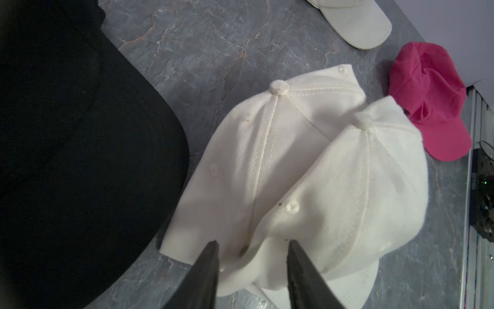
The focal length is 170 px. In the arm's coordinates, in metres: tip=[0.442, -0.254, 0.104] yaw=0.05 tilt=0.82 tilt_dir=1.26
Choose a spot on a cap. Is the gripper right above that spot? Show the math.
Cap: pixel (311, 171)
Going straight down, the gripper lands at: (218, 230)
Gap right in the picture: about 0.026 m
Gap up in the picture: about 0.039 m
Picture right, in the arm's axes = (cos(yaw), sin(yaw)) = (cos(0.05), sin(0.05)) = (0.999, 0.050)
Picture up, in the arm's axes = (-sin(yaw), cos(yaw)) = (-0.050, 0.999)
Move = gap right * picture right + gap up * picture up = 0.026 * (0.999, 0.050) + 0.039 * (-0.050, 0.999) = (0.024, 0.040) m
New position = tip + move = (0.442, -0.254) + (0.024, 0.040) = (0.466, -0.214) m
Distance to move = sqrt(0.024^2 + 0.040^2) = 0.047 m
Lined up (within 0.02 m)? 0.047 >= 0.02, so no
